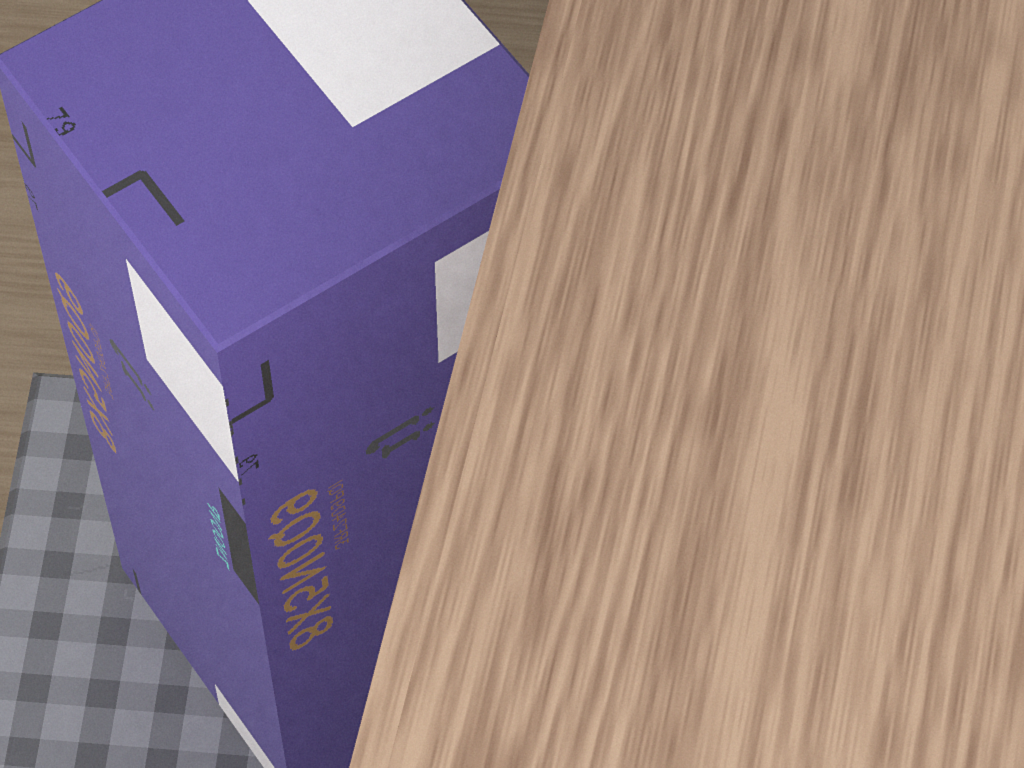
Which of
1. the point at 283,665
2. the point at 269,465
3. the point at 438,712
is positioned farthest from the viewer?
the point at 283,665

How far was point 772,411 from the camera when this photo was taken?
32.7 centimetres

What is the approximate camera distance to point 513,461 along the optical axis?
12.74 inches

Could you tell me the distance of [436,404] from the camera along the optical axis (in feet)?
1.661

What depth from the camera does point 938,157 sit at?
345 mm

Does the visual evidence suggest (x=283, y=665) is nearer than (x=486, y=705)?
No

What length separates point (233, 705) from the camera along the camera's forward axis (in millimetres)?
605

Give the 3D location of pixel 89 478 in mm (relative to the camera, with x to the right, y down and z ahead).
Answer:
(-96, 21, 649)

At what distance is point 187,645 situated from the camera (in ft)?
2.019

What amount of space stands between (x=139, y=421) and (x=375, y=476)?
0.160 feet

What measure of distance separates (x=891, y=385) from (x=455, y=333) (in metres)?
0.171

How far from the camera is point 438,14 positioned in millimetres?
479

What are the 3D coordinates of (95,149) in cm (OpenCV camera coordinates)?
(-6.8, -3.8, 46.5)

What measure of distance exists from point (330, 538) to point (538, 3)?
1.031 metres

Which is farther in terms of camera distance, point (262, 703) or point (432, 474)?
point (262, 703)

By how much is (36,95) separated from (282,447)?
71 mm

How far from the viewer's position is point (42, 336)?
4.653 ft

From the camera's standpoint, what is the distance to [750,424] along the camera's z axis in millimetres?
326

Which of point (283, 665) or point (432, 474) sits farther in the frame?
point (283, 665)

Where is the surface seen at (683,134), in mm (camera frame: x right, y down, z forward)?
(21, -30, 347)

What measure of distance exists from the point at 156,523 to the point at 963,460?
27.6 cm

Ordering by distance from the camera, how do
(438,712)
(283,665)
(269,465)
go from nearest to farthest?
(438,712), (269,465), (283,665)

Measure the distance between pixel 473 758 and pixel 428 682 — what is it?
0.010 meters
